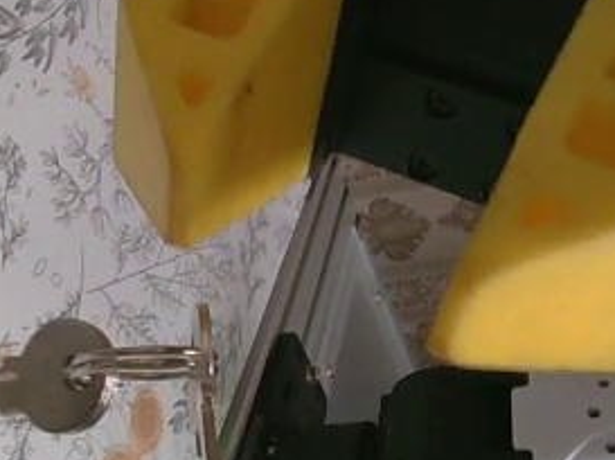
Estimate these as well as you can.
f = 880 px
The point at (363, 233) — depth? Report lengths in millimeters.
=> Maybe 773 millimeters.
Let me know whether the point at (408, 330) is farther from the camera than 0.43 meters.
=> Yes
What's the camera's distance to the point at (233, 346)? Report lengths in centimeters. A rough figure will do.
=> 51 centimeters or so.
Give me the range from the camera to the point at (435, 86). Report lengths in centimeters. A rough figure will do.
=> Around 17 centimeters.
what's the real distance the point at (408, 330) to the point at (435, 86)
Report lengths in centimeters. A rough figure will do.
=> About 68 centimeters apart.
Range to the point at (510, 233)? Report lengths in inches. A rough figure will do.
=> I'd estimate 4 inches.
